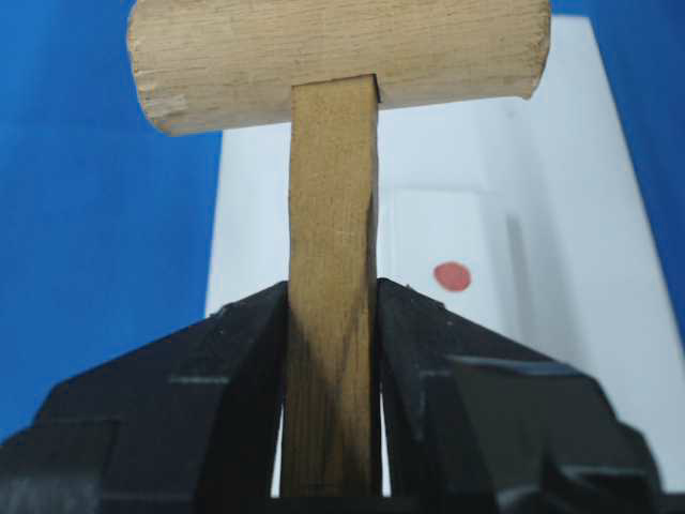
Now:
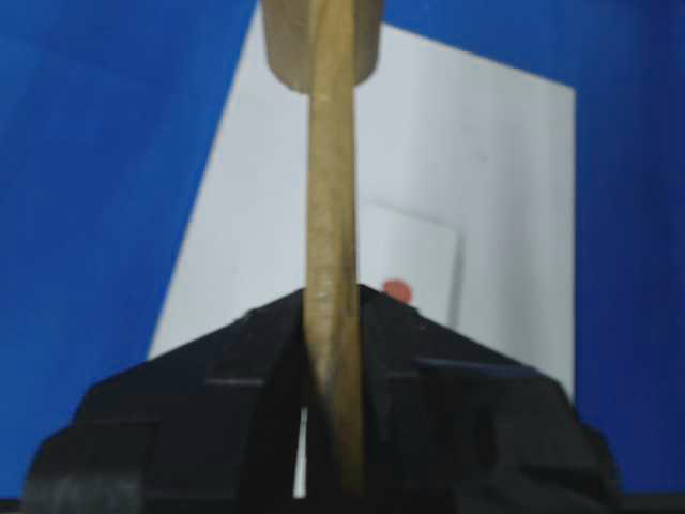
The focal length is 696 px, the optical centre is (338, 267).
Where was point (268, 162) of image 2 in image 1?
[269, 180]
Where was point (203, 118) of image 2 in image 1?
[191, 152]
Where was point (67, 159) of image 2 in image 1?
[58, 227]
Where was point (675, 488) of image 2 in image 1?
out of view
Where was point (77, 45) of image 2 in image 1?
[47, 113]
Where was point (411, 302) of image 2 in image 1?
[458, 287]
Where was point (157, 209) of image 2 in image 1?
[162, 256]
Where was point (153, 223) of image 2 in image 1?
[161, 271]
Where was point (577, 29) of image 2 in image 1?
out of view
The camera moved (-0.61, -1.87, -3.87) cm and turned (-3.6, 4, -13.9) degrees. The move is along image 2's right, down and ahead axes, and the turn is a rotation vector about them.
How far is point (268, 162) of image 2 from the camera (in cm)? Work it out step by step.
Same point in image 1: (269, 180)
Lens distortion: small
With the camera's turn undone = (269, 180) rotated by (3.6, -4, 13.9) degrees = (248, 114)
Shift in y = 114 - 162 = -48 px
Pixels from centre = 114 - 267 = -153 px
Depth = (focal length × move down - pixels from centre × move ahead) / shift = (696 × (-1.87) - (-153) × (-3.87)) / (-48) = (-1301.52 - 592.11) / (-48) = -1893.63 / (-48) = 39.5 cm
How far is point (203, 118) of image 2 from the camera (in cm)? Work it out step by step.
Same point in image 1: (191, 152)
Lens distortion: small
With the camera's turn undone = (191, 152) rotated by (3.6, -4, 13.9) degrees = (176, 66)
Shift in y = 66 - 118 = -52 px
Pixels from centre = 66 - 267 = -201 px
Depth = (focal length × move down - pixels from centre × move ahead) / shift = (696 × (-1.87) - (-201) × (-3.87)) / (-52) = (-1301.52 - 777.87) / (-52) = -2079.39 / (-52) = 40.0 cm
